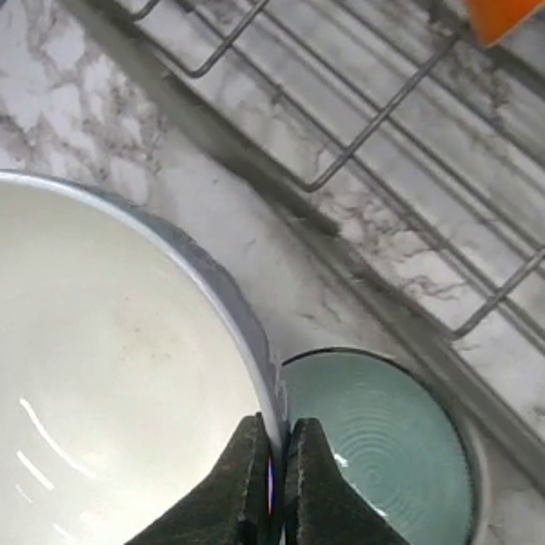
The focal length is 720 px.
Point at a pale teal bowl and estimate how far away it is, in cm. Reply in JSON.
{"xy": [398, 449], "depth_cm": 30.6}
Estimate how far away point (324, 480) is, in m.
0.105
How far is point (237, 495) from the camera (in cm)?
9.9
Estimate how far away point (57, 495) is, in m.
0.184
